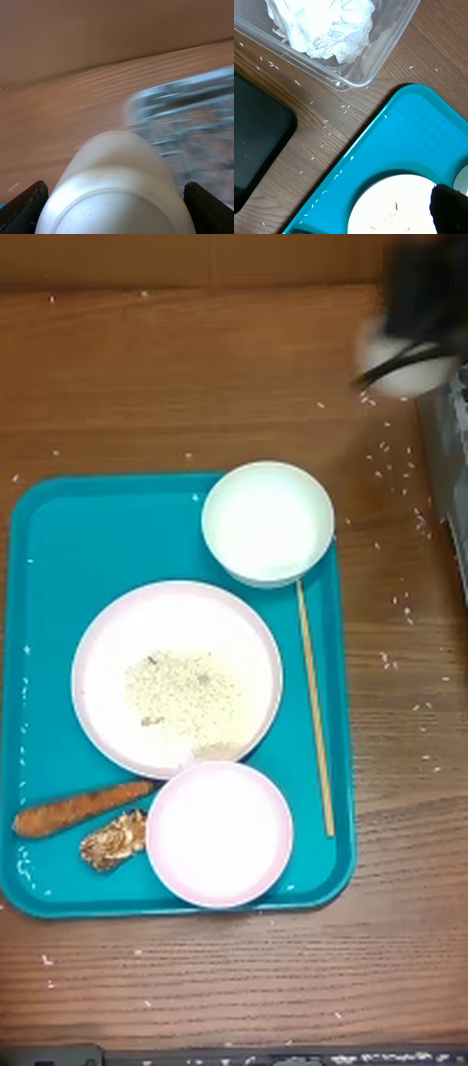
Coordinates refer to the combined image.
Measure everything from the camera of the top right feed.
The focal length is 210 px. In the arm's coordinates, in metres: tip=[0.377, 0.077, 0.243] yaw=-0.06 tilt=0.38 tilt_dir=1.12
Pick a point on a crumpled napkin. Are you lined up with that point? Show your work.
Crumpled napkin: pixel (324, 26)
Spot straight below the gripper: (307, 121)
Gap right in the picture ≈ 0.024 m
Gap up in the picture ≈ 0.140 m
Picture right, in the arm's axes = (cos(yaw), sin(yaw)) = (cos(-0.06), sin(-0.06)) = (0.998, -0.060)
Picture up, in the arm's axes = (-sin(yaw), cos(yaw)) = (0.060, 0.998)
Move = gap right × picture right + gap up × picture up = 0.024 × (0.998, -0.060) + 0.140 × (0.060, 0.998) = (0.032, 0.138) m
New position = tip + move = (0.377, 0.077) + (0.032, 0.138) = (0.409, 0.215) m
Distance to move = √(0.032² + 0.138²) = 0.142 m
Lined up (within 0.02 m)? 0.142 ≥ 0.02, so no
